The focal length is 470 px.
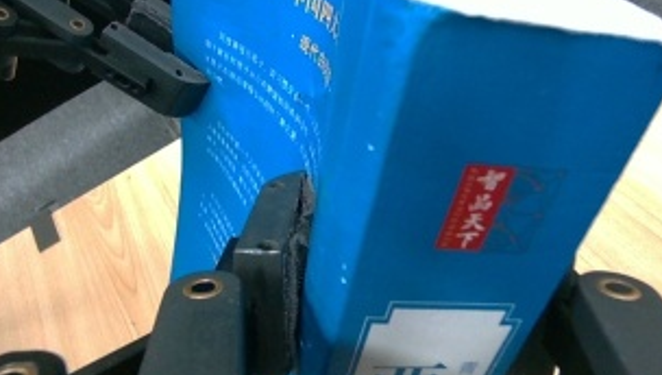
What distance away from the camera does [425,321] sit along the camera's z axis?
0.218 feet

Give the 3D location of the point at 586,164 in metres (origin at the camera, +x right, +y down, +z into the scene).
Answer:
(0.030, -0.003, 0.054)

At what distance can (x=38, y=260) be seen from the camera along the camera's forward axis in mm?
439

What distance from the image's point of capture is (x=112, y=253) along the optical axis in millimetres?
427

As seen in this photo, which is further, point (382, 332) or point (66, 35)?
point (66, 35)

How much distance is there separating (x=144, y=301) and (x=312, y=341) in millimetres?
358

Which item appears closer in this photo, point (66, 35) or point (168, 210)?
point (66, 35)

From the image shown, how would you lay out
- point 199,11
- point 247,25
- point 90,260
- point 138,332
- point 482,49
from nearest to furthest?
point 482,49 → point 247,25 → point 199,11 → point 138,332 → point 90,260

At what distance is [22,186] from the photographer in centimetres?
139.3

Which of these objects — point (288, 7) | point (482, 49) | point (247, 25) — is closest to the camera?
point (482, 49)

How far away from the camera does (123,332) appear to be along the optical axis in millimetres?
379

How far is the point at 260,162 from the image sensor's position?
0.159 metres

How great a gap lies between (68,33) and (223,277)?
0.134 m

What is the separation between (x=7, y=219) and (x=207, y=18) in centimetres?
144.8

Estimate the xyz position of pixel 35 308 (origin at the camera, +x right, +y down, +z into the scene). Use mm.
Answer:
(-252, 103, 408)

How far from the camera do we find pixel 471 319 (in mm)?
67

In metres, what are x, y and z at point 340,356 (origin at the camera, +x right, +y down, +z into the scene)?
(0.001, 0.025, 0.069)

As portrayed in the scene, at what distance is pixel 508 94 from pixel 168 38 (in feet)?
0.584

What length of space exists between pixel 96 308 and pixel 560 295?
406 millimetres

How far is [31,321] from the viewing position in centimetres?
40.1

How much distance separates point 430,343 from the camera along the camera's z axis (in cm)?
6.9

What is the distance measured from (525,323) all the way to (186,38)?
0.165 m

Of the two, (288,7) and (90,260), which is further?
(90,260)
